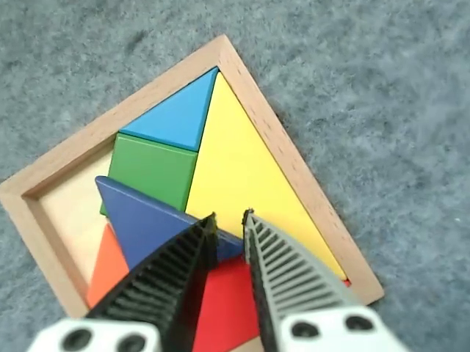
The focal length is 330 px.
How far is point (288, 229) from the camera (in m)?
0.129
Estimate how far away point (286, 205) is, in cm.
12.9
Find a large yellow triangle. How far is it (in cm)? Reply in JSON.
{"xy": [239, 176], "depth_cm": 13.1}
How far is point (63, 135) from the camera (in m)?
0.150
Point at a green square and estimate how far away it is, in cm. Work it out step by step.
Position in the image: (157, 169)
Edge pixels: (111, 161), (191, 182)
Size in pixels = √((191 − 111)² + (182 − 161)²) = 83 px
Physical size ≈ 3.5 cm
Depth = focal length × physical size ÷ size in pixels = 330 × 3.5 ÷ 83 = 13.9 cm
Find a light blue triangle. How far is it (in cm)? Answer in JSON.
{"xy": [173, 122], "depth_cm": 13.3}
